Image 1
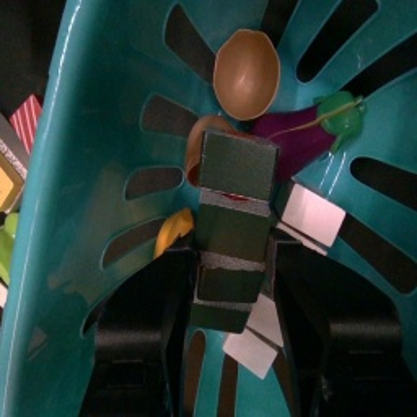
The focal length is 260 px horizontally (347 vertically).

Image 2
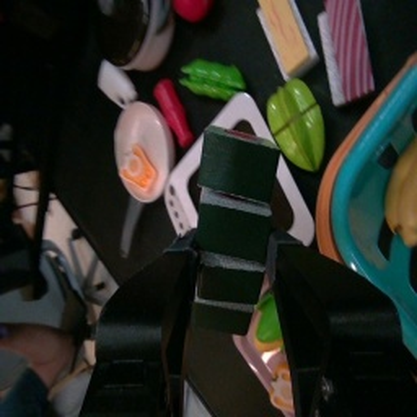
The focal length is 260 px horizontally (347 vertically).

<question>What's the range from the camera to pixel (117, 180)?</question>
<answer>About 0.49 m</answer>
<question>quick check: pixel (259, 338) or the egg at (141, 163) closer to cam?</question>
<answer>Pixel (259, 338)</answer>
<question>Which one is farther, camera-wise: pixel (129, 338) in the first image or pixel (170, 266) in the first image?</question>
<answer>Pixel (170, 266) in the first image</answer>
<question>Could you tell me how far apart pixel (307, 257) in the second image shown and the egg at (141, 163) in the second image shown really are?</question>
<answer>About 0.35 m</answer>
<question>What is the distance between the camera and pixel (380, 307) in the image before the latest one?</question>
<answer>About 0.07 m</answer>
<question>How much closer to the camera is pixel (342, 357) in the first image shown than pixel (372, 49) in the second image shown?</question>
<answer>0.17 m</answer>
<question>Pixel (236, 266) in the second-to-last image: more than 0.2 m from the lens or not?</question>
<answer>No</answer>
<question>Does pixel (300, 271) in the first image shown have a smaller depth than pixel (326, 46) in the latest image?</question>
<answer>Yes</answer>
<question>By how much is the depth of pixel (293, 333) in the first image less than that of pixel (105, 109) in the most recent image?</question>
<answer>0.38 m</answer>
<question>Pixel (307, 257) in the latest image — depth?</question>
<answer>About 0.10 m</answer>
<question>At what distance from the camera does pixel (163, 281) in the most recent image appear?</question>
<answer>About 0.09 m</answer>
